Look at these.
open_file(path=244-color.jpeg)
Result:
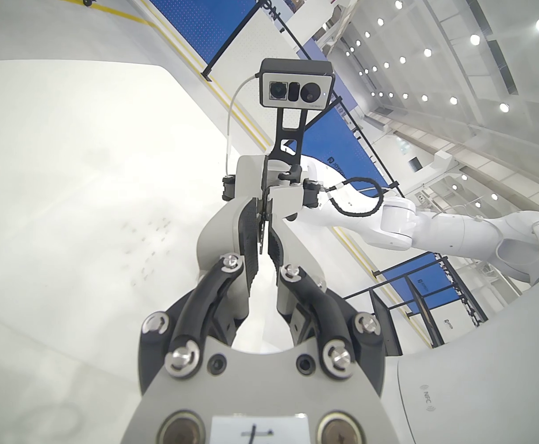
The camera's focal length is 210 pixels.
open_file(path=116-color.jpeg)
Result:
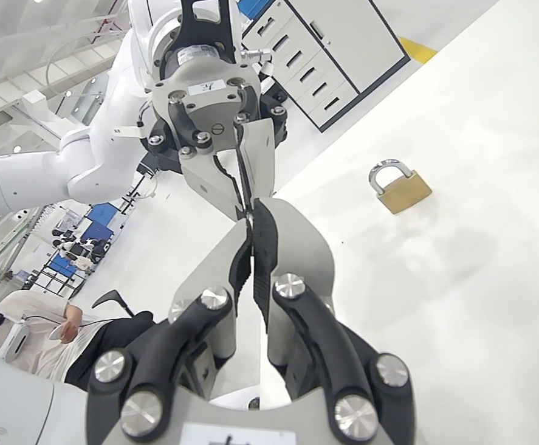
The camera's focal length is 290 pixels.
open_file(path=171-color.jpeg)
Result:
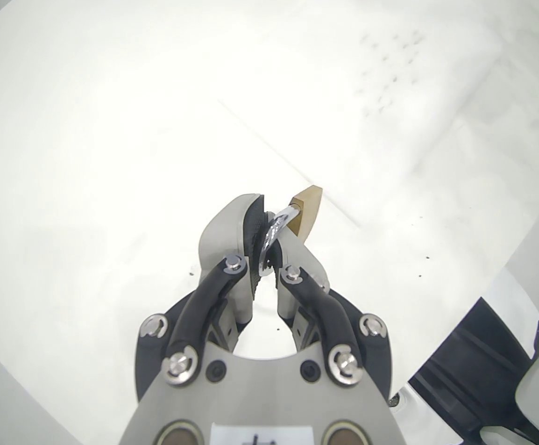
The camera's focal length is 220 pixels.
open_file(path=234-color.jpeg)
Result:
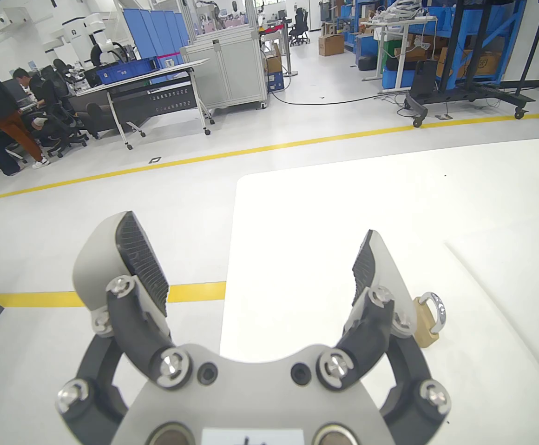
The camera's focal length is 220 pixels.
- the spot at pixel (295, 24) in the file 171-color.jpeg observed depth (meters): 0.22
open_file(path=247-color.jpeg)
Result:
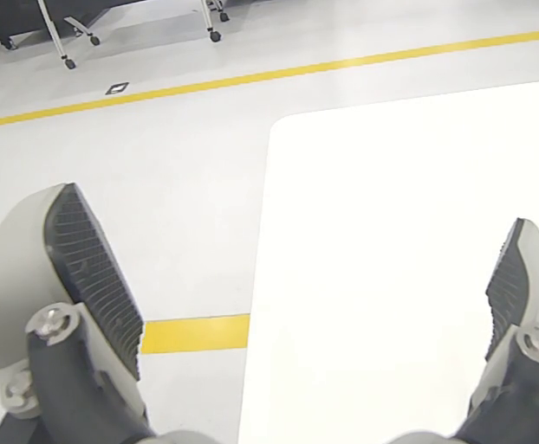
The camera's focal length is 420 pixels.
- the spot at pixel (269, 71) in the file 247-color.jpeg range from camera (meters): 2.23
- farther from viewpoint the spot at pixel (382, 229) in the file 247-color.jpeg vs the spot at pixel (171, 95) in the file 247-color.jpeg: spot at pixel (171, 95) in the file 247-color.jpeg
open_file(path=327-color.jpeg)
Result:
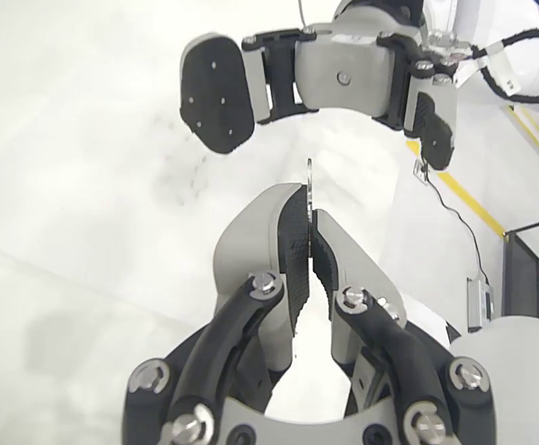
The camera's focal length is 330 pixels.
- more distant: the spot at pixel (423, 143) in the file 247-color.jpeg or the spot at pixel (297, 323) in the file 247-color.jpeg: spot at pixel (423, 143) in the file 247-color.jpeg
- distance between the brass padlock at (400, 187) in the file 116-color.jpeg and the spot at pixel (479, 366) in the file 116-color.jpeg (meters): 0.17
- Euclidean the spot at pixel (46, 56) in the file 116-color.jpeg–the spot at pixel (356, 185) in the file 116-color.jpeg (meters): 6.97
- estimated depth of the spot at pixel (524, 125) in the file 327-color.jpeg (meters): 3.16
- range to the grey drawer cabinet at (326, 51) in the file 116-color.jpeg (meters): 1.93
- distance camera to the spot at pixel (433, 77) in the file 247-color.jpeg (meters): 1.82
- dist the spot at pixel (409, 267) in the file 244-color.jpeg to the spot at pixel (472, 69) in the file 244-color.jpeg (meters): 4.87
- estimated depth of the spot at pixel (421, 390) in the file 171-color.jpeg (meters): 0.63
